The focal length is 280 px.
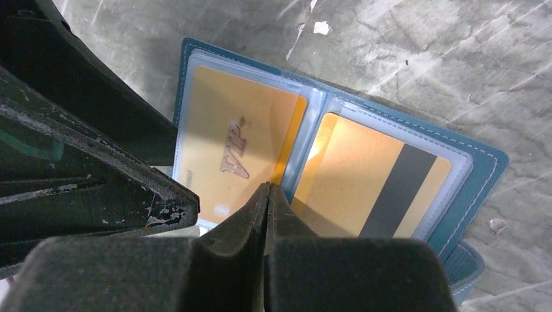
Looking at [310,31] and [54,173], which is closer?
[54,173]

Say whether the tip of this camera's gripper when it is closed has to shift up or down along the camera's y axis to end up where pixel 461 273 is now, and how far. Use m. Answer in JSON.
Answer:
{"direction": "down", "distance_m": 0.032}

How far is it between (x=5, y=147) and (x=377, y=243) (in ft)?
0.33

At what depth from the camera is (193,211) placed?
109mm

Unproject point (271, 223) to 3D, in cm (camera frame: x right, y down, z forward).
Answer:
(-0.3, 2.2, 9.0)

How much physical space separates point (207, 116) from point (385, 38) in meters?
0.09

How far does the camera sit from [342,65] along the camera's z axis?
0.13 m

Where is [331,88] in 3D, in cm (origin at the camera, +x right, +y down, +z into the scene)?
(2.2, -3.0, 12.6)

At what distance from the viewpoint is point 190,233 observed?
19.5 cm

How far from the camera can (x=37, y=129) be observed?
0.08 m

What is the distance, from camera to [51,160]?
0.265 ft

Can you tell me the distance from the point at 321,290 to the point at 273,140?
0.11 metres

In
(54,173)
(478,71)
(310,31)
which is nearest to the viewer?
(54,173)

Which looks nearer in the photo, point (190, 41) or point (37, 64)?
point (37, 64)

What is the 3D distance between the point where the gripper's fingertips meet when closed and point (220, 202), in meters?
0.03

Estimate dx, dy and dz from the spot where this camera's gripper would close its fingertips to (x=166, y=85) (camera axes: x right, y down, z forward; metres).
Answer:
(-0.065, -0.062, 0.026)

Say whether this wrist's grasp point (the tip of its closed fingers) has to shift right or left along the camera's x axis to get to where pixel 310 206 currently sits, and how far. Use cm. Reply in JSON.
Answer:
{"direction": "right", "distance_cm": 2.0}

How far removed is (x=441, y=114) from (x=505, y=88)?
22 mm

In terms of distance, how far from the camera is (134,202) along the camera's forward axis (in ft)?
0.32

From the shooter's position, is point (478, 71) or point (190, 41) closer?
point (478, 71)

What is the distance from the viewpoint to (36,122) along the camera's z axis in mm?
75

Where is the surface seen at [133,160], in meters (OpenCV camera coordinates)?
(-0.049, 0.002, 0.093)

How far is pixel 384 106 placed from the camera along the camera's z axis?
0.403 ft

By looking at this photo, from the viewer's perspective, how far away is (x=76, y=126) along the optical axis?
0.269 feet

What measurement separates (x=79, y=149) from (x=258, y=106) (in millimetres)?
76

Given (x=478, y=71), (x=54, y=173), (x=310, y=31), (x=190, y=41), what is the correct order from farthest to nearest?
(x=190, y=41) > (x=310, y=31) > (x=478, y=71) > (x=54, y=173)

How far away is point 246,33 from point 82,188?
102mm
